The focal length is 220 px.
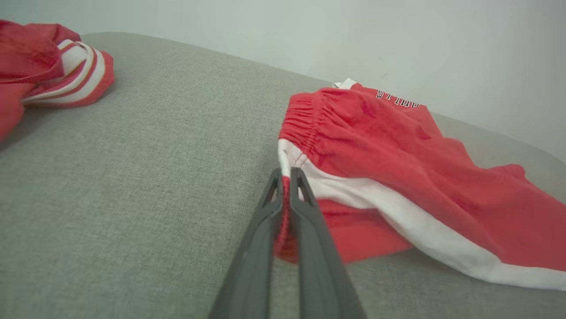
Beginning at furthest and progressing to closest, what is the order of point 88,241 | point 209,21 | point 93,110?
point 209,21 > point 93,110 > point 88,241

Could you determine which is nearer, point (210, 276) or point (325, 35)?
point (210, 276)

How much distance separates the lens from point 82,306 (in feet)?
0.326

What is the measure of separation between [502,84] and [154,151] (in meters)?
0.821

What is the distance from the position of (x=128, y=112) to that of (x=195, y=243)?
143 mm

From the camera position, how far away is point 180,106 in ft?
0.687

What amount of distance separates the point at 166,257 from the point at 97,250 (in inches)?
1.49

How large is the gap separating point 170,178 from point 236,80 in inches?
6.96

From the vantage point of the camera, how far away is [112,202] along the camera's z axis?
5.24 inches

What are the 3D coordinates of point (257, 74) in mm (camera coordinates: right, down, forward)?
(-40, -142, 318)

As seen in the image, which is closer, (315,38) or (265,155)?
(265,155)

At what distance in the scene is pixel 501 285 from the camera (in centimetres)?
16.7

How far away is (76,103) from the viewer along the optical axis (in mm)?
176

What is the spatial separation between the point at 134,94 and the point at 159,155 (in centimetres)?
9.4

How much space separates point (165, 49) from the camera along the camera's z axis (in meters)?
0.306

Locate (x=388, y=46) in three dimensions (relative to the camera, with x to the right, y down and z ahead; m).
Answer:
(0.254, -0.298, 0.507)

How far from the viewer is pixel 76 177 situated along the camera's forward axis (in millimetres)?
138

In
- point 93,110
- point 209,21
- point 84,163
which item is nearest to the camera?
point 84,163

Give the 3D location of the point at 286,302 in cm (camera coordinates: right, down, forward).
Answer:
(0.2, 7.7, 12.2)

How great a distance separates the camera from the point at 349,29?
48.9cm

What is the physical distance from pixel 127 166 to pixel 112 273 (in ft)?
0.244

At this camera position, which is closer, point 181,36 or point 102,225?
point 102,225

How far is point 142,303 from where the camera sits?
0.349 feet
